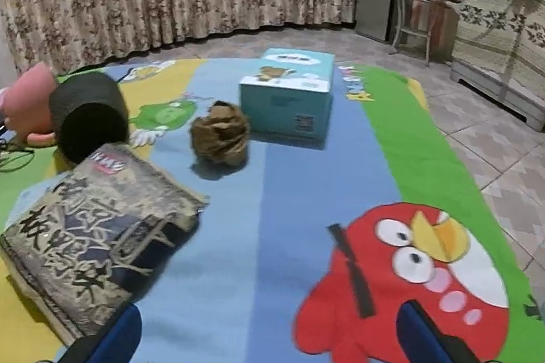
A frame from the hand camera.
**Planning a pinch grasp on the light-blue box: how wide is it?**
0.074 m

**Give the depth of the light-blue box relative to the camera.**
0.242 m

